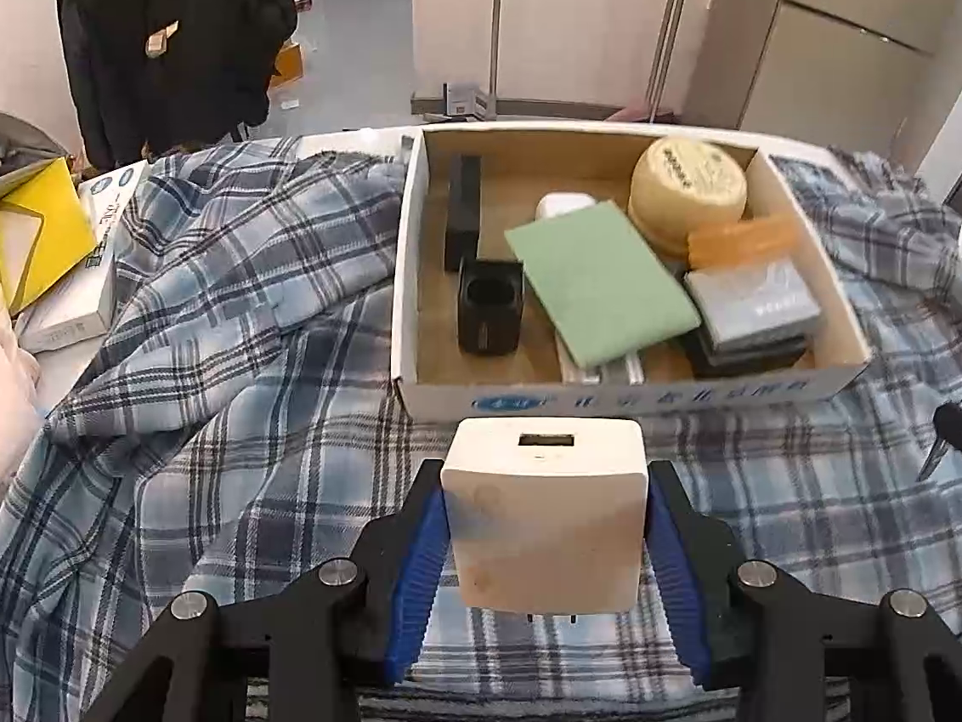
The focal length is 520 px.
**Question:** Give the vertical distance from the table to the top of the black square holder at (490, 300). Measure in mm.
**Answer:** 31 mm

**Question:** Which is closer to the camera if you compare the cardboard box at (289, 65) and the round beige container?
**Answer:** the round beige container

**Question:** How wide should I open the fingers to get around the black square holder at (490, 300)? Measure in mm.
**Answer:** 30 mm

